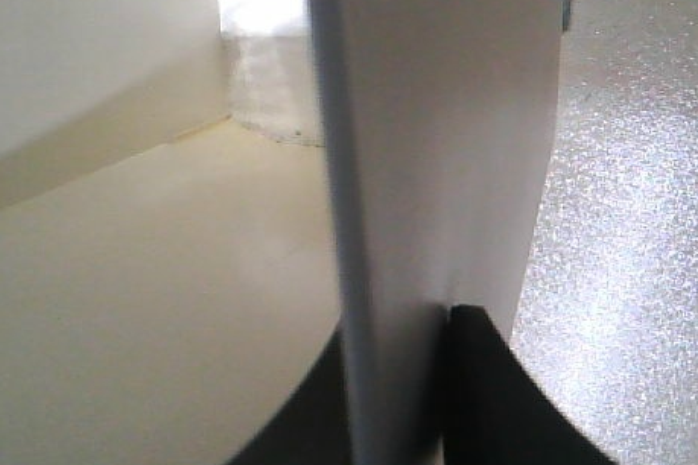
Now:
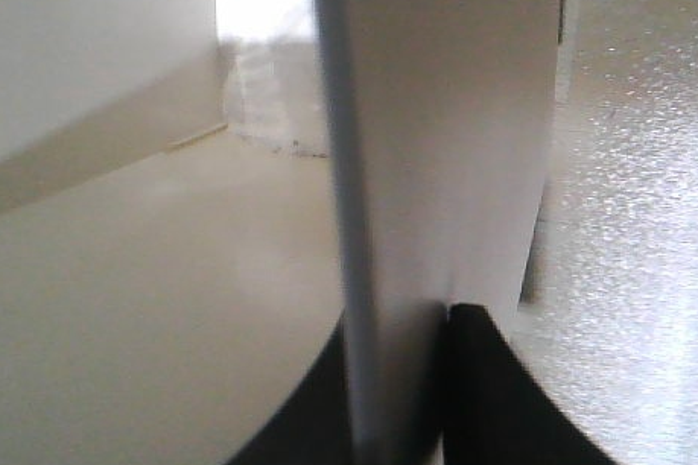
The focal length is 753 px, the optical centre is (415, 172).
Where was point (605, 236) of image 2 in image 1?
[561, 213]
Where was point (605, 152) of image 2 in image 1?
[575, 133]
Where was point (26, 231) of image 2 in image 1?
[0, 123]
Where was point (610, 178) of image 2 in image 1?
[575, 159]
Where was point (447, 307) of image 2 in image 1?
on the gripper
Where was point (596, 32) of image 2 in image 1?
[582, 13]
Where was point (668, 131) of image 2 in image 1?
[638, 121]
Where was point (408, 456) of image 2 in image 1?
on the gripper
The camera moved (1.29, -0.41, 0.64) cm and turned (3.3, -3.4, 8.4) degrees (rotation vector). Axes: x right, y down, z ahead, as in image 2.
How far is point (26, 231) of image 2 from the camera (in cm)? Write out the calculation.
Same point in image 1: (0, 123)
Lens distortion: small
Without the rotation = (0, 123) rotated by (-3.3, 3.4, -8.4) degrees = (57, 223)
Shift in x = 57 - 26 = 31 px
Pixels from centre = 57 - 415 = -358 px
Depth = (focal length · move right - pixels from centre · move ahead) / shift = (753 · 1.29 - (-358) · 0.64) / 31 = (971.37 - (-229.12)) / 31 = 1200.49 / 31 = 38.7 cm
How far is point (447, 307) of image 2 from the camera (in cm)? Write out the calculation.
Same point in image 1: it moves with the camera, so can't triangulate
Depth ≈ 12.9 cm
